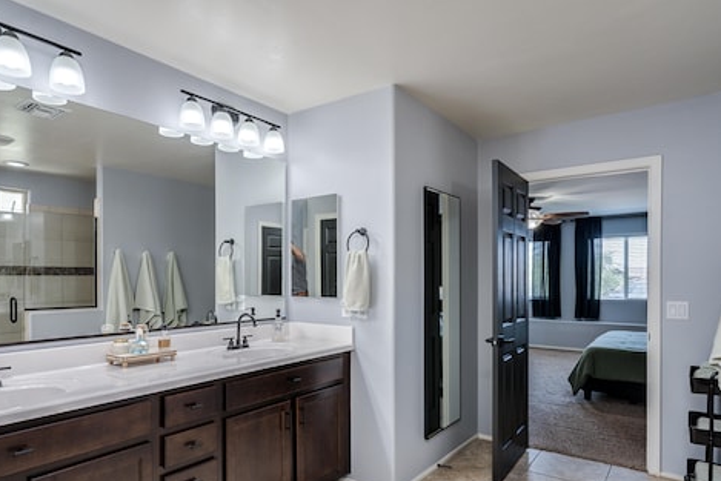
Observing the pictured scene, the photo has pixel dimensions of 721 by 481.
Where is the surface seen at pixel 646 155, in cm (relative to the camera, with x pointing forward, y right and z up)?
(315, 194, 56)

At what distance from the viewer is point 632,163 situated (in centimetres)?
318

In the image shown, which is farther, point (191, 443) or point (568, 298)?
point (568, 298)

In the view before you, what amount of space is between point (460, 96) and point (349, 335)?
1698 millimetres

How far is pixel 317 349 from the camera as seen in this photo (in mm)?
2586

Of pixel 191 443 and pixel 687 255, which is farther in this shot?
pixel 687 255

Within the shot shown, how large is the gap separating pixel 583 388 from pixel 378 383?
3297mm

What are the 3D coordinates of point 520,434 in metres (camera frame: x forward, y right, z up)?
(3.18, 1.16, -1.41)

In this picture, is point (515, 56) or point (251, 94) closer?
point (515, 56)

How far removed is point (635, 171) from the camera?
3235 millimetres

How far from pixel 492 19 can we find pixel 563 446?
3119 millimetres

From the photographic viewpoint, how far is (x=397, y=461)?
2.63 m

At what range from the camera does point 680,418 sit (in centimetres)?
289

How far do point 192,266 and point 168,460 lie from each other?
1.14 metres

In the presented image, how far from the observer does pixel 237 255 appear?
9.46 ft

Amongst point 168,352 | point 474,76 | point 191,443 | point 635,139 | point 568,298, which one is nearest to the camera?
point 191,443

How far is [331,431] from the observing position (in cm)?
264

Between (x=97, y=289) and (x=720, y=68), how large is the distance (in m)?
3.52

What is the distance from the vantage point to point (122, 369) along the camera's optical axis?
200cm

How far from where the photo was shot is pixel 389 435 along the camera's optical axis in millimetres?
2634

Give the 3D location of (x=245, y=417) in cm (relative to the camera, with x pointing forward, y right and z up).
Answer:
(213, -57, -88)

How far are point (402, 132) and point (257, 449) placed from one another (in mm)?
1995

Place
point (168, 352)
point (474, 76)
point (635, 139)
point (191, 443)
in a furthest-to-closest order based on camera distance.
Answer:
1. point (635, 139)
2. point (474, 76)
3. point (168, 352)
4. point (191, 443)
